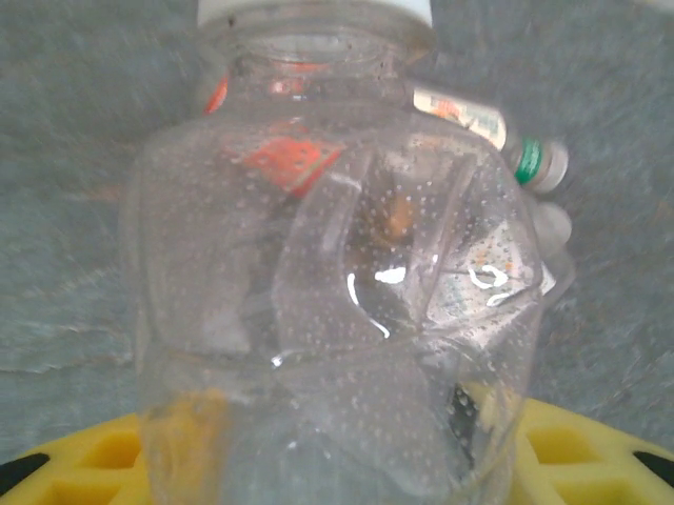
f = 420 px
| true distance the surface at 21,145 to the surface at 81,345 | 5.0 in |
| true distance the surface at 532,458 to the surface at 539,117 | 16.1 in |
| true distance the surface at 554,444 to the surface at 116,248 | 10.0 in |
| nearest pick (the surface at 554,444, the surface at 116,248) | the surface at 554,444 |
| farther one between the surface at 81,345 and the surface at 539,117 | the surface at 539,117 |
